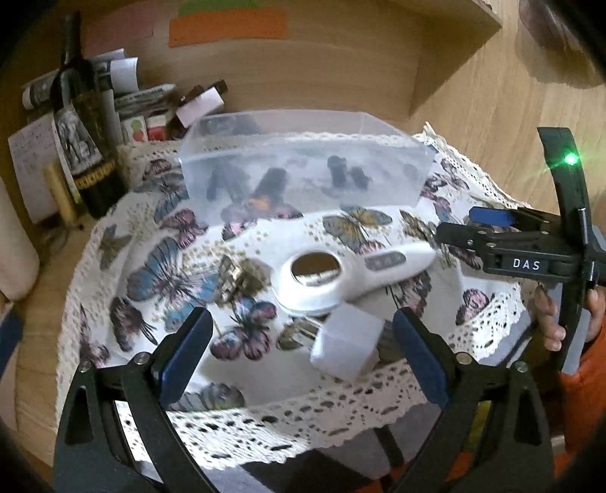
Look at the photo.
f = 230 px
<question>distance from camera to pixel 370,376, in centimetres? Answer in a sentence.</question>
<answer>Pixel 370,376 sits 12.0 cm from the camera.</answer>
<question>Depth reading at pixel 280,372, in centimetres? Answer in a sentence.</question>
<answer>From the viewpoint of this photo, pixel 280,372 is 12.1 cm away.</answer>
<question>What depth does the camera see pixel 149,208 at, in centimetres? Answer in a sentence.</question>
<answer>In camera coordinates, pixel 149,208 has a depth of 22.2 cm.</answer>
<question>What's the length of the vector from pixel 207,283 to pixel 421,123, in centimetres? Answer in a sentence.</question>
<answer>The segment joining pixel 207,283 and pixel 421,123 has a length of 54.6 cm.</answer>
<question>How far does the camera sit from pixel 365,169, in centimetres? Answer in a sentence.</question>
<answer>From the viewpoint of this photo, pixel 365,169 is 21.2 cm away.</answer>
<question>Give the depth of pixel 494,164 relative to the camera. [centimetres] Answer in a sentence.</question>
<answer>From the look of it, pixel 494,164 is 29.3 cm from the camera.</answer>
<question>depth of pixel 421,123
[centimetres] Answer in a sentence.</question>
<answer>From the lens, pixel 421,123 is about 44.0 cm away.</answer>
